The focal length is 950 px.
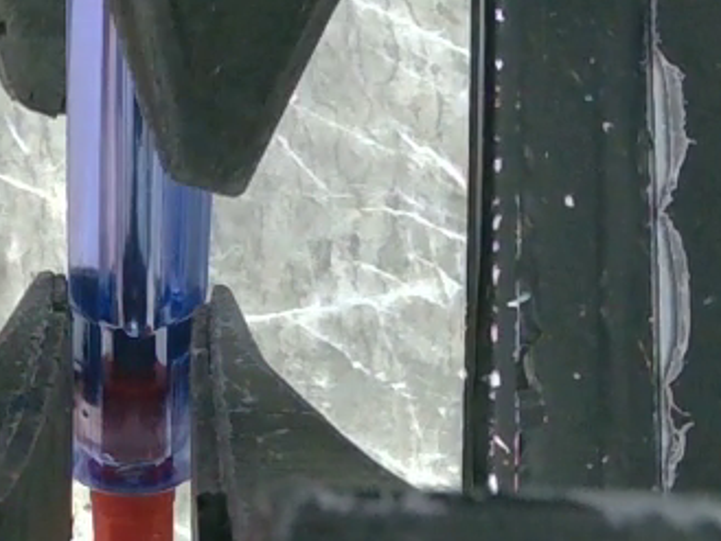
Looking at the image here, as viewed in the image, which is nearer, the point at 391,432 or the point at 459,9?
the point at 391,432

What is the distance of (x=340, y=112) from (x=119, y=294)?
250 mm

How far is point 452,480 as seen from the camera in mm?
353

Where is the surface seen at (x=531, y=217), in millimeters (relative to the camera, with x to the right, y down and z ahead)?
(62, -21, 374)

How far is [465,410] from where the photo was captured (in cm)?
36.1

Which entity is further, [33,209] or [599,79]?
[599,79]

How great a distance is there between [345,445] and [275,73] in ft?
0.15

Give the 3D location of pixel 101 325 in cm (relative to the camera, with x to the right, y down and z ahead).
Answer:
(-3.6, 0.8, 12.9)

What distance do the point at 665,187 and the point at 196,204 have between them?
290 mm

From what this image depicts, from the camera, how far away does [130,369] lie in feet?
0.43

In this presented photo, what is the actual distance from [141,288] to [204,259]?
0.01 m

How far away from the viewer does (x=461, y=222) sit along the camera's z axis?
0.37 meters

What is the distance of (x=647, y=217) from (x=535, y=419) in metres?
0.09

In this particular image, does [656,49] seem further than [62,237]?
Yes

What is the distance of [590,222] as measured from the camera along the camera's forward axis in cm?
37.8

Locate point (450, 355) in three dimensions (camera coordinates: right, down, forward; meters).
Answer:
(0.031, 0.031, 0.361)

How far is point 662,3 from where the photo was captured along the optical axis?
39.4cm

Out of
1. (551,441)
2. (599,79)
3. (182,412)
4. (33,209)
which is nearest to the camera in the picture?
(182,412)

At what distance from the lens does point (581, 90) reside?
0.39 metres

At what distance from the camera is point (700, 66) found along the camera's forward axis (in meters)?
0.39

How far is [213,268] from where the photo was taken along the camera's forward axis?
0.35m

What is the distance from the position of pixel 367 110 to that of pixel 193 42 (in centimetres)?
26.9

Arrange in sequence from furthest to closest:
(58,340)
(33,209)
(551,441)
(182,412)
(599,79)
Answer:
(599,79), (551,441), (33,209), (182,412), (58,340)
